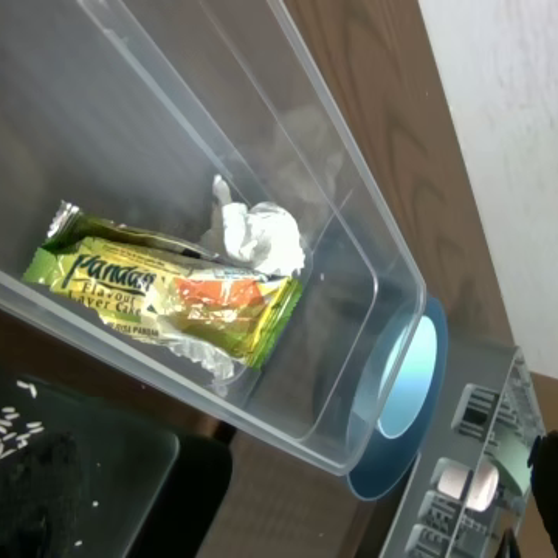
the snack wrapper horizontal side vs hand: left
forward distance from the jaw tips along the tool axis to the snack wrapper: 0.159 metres
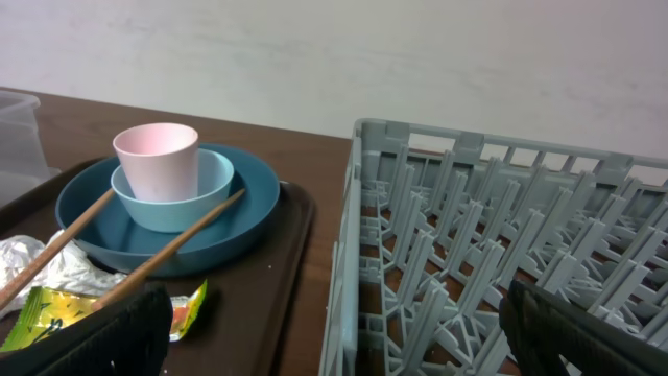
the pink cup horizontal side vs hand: left
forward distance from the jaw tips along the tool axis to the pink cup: 0.262 metres
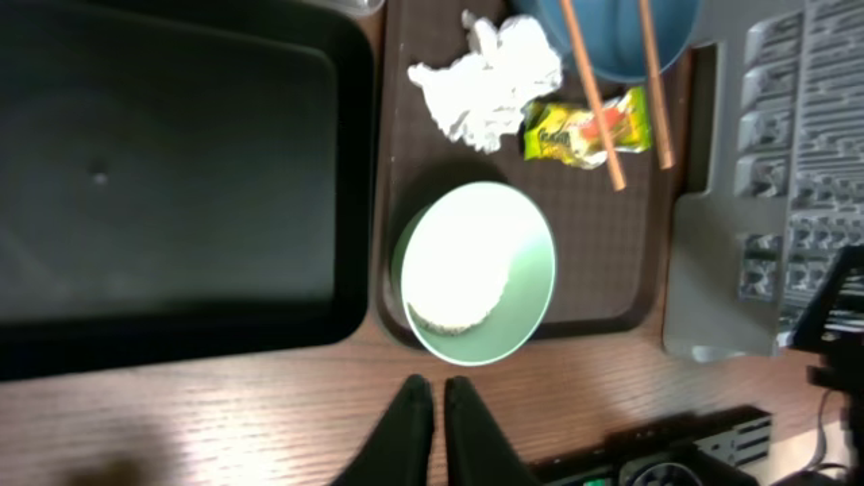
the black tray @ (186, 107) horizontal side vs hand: left
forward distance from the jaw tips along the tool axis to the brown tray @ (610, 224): 0.300 metres
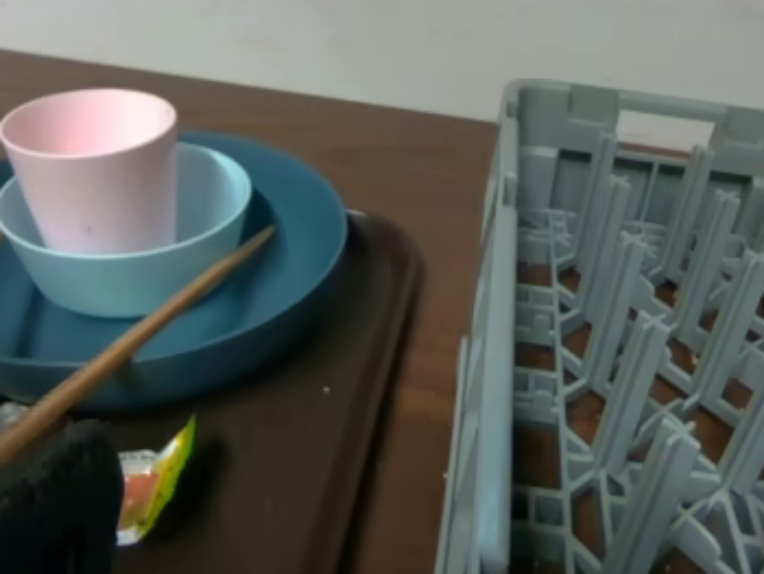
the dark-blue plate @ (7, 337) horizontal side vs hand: left
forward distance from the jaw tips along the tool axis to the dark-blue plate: 0.199 metres
